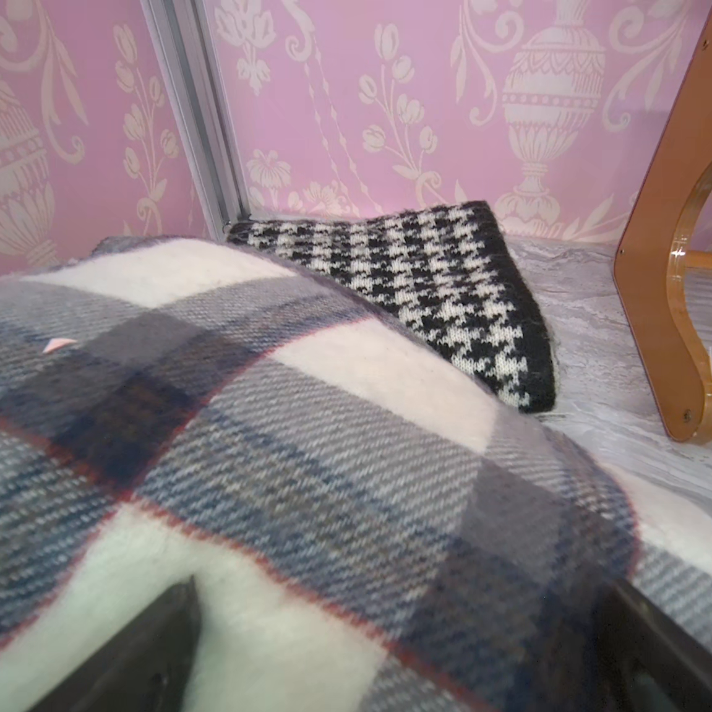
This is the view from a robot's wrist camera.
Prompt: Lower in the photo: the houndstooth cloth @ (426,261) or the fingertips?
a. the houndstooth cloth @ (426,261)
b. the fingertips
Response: b

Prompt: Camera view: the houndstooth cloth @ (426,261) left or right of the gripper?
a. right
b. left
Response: a

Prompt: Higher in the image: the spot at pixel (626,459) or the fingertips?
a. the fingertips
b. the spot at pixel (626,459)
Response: b

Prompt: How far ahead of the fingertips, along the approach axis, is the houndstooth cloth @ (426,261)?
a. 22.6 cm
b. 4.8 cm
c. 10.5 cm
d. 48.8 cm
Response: a

